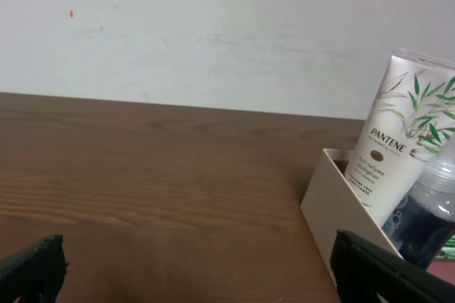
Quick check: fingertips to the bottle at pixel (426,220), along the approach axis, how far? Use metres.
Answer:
0.121
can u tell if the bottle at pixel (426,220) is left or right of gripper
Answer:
right
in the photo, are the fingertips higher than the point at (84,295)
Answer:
yes
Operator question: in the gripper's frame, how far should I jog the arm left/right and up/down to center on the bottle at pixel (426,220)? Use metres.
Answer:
0.206 to the right; 0.092 down
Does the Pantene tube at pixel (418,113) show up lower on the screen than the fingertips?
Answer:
no
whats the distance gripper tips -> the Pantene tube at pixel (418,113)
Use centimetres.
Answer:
22.3
